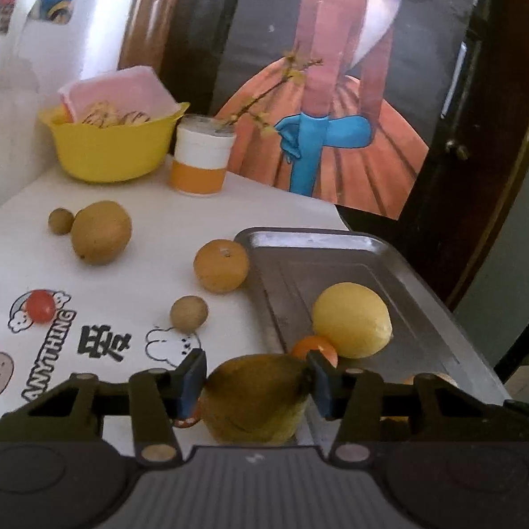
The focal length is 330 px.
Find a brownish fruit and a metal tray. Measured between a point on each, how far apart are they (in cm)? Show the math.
Brownish fruit: pixel (221, 264), depth: about 27.2 cm
Metal tray: pixel (293, 264), depth: about 35.2 cm
Difference across the image: about 6.9 cm
Depth difference = 35.2 - 27.2 = 8.0 cm
Straight-line distance = sqrt(difference across the image^2 + depth difference^2) = sqrt(6.9^2 + 8.0^2) = 10.6 cm
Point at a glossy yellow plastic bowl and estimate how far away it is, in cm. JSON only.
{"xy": [115, 153], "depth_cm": 37.2}
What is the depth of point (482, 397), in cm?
22.5
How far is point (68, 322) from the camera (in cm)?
21.3
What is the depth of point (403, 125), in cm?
75.3
